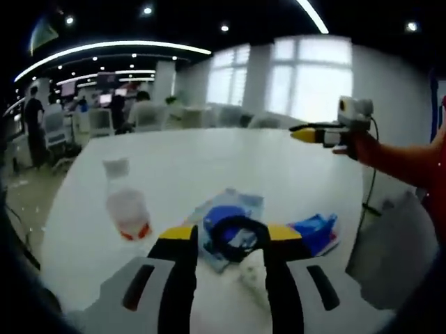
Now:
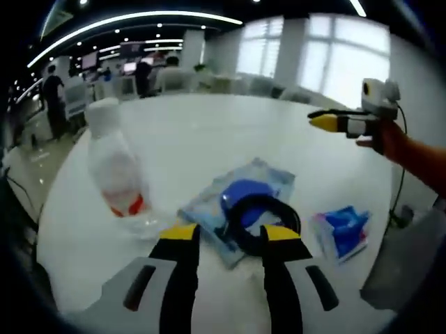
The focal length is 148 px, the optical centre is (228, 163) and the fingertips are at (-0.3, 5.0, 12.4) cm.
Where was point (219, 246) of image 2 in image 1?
[208, 256]
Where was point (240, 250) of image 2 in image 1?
[225, 259]
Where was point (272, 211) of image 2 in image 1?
[247, 228]
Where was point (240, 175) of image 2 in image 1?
[217, 202]
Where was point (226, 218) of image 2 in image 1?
[210, 236]
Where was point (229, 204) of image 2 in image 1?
[211, 225]
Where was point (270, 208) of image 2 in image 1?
[244, 226]
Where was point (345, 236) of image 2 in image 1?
[313, 238]
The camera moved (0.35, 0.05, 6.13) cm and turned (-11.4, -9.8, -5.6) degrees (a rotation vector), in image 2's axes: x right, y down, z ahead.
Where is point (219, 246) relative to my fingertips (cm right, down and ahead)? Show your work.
Same point in image 1: (208, 256)
Lens distortion: too large to triangulate
Estimated depth ≈ 16.0 cm
Right of the camera ≈ -1.2 cm
Down from the camera ≈ 10.1 cm
Offset = (right, down, depth) − fingertips = (-1.2, 10.1, 16.0) − (-0.3, 5.0, 12.4) = (-0.9, 5.1, 3.6) cm
Would the fingertips close on that exact spot? no
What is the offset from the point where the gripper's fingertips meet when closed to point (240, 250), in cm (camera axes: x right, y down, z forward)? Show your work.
Same point in image 1: (225, 259)
Lens distortion: too large to triangulate
Estimated depth ≈ 16.3 cm
Right of the camera ≈ 1.4 cm
Down from the camera ≈ 10.9 cm
Offset = (right, down, depth) − fingertips = (1.4, 10.9, 16.3) − (-0.3, 5.0, 12.4) = (1.7, 5.9, 3.9) cm
Would the fingertips close on that exact spot? no
